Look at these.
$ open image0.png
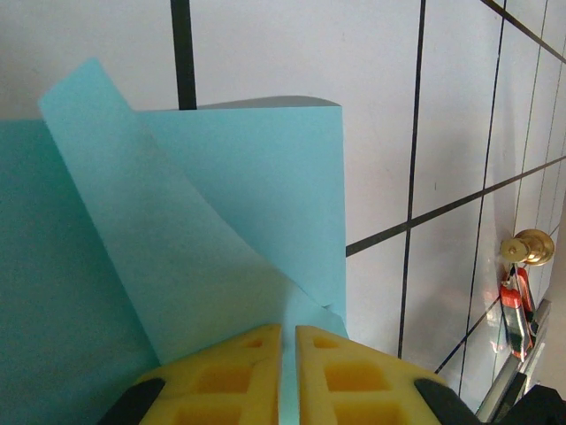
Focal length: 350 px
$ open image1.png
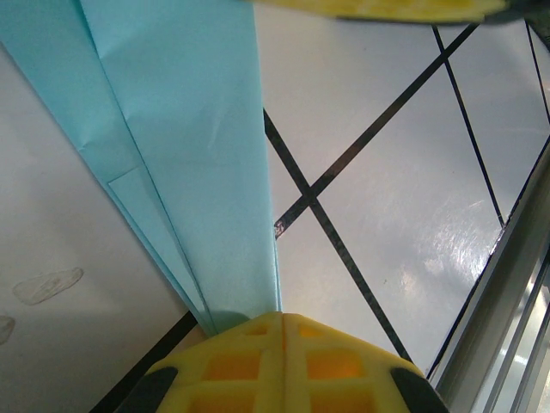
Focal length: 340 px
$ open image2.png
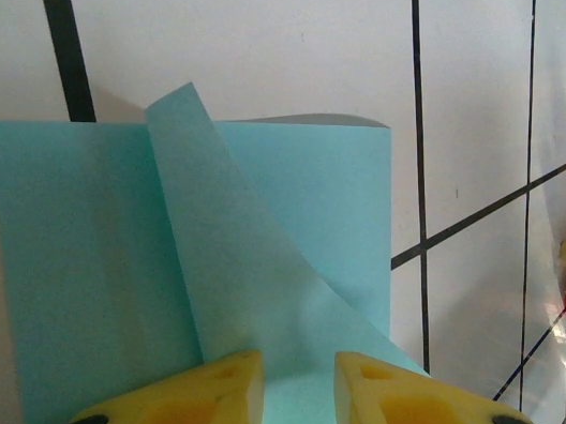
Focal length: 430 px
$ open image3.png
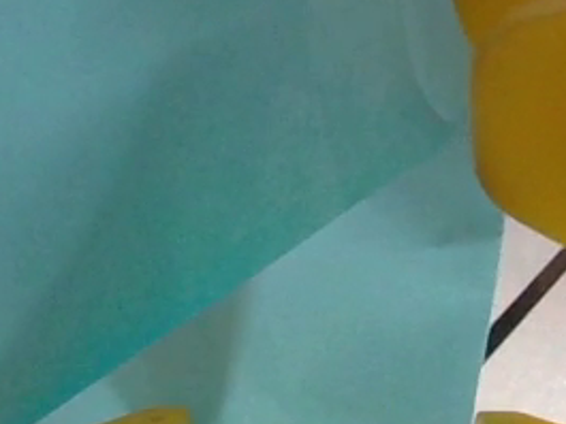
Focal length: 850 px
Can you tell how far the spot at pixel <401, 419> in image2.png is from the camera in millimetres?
72 millimeters, roughly.
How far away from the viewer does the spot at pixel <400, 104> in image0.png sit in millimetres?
Roughly 127 millimeters.
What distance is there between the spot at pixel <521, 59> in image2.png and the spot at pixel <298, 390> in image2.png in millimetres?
171 millimeters or so.
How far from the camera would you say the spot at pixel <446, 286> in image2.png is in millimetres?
Looks like 158 millimeters.
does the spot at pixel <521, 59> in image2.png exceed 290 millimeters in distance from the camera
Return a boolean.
false
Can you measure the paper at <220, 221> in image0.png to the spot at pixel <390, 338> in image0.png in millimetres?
Close to 109 millimeters.
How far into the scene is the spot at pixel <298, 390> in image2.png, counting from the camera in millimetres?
Its depth is about 104 millimeters.
